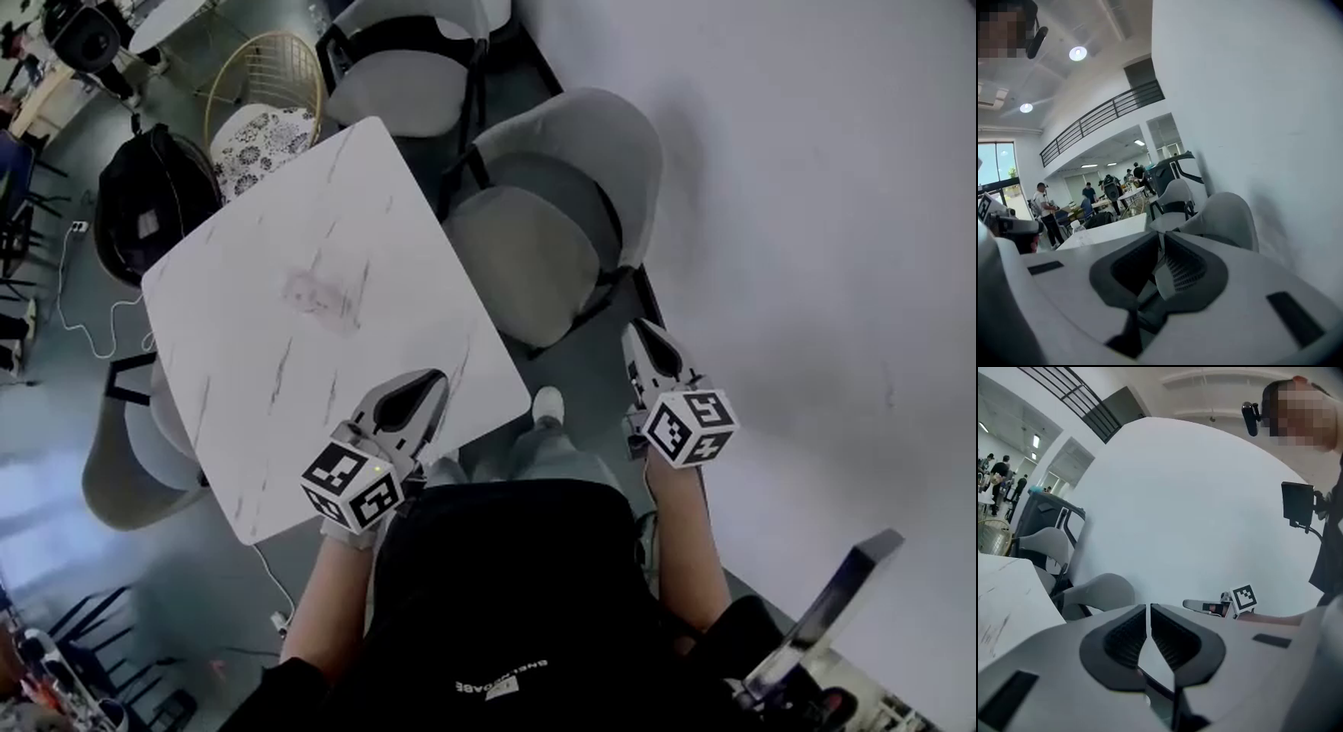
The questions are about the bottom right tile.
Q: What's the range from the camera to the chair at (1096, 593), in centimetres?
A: Around 65.1 cm
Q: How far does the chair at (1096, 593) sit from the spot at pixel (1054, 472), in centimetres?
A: Around 610.9 cm
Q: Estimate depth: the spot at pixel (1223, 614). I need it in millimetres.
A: Around 255 mm
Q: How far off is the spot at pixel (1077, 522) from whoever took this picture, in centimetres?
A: Around 108.7 cm
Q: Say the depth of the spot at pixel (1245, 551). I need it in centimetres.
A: Around 71.1 cm
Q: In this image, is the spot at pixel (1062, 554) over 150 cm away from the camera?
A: Nope
